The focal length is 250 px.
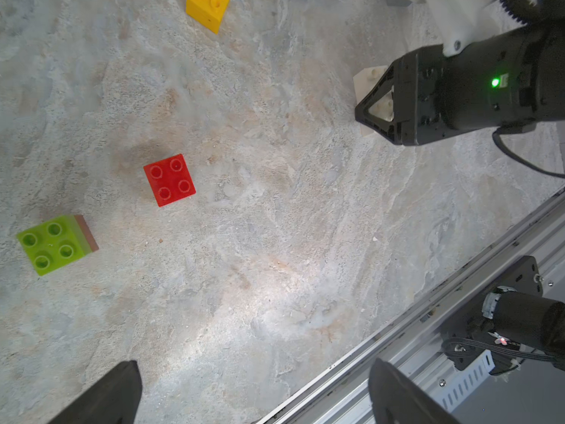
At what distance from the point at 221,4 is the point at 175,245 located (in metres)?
0.201

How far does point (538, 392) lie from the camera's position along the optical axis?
462 millimetres

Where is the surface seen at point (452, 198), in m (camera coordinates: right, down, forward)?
(0.228, -0.015, 0.372)

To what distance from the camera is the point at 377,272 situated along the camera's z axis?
321mm

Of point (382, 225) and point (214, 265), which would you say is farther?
point (382, 225)

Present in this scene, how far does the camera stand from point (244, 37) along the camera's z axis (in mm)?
250

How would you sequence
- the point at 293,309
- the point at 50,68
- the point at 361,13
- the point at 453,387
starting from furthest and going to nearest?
1. the point at 453,387
2. the point at 361,13
3. the point at 293,309
4. the point at 50,68

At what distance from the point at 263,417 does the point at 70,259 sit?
0.241 m

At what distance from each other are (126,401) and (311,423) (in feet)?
0.915

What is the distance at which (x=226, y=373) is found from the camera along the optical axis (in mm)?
244

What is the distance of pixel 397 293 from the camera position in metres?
0.335

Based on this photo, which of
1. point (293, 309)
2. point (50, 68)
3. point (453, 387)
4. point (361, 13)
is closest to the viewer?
point (50, 68)

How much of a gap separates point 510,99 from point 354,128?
5.29 inches

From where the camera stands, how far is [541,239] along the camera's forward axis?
44.3 cm

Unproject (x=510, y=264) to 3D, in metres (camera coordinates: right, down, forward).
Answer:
(0.341, 0.075, 0.418)

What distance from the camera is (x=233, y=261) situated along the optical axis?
245 mm

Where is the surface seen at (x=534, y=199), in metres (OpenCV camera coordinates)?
(0.396, -0.016, 0.450)

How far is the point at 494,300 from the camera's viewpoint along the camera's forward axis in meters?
0.387

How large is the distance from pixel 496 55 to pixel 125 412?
0.281m

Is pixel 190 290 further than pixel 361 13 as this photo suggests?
No

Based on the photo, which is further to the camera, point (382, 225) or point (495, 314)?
point (495, 314)

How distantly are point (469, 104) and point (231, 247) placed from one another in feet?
0.726

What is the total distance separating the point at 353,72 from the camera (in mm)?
303
